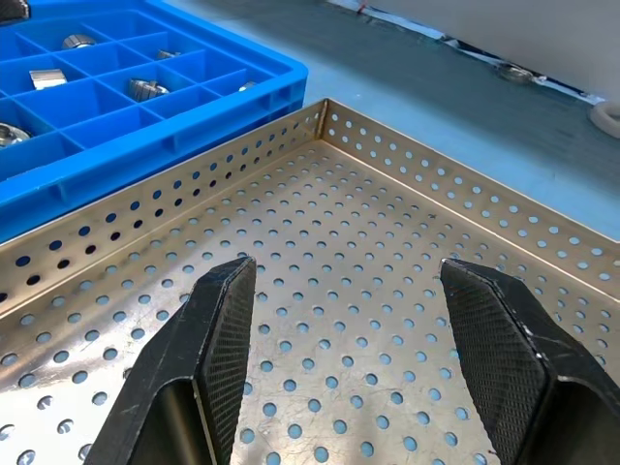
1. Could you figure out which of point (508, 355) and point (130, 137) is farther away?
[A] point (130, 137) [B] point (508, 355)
A
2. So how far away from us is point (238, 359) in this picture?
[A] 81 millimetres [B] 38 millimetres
A
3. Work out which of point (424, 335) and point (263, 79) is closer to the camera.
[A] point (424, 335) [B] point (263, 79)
A
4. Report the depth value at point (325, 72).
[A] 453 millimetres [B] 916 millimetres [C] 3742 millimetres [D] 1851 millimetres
A
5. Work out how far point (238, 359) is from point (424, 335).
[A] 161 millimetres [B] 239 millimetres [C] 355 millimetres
A
